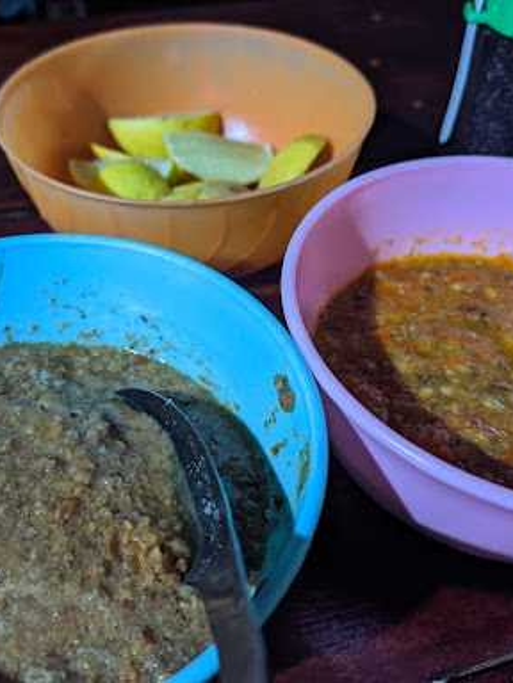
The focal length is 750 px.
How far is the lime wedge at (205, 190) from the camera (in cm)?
28.5
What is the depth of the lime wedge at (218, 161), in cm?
30.4
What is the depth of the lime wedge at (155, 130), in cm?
32.4
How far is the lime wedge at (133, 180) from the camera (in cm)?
28.7
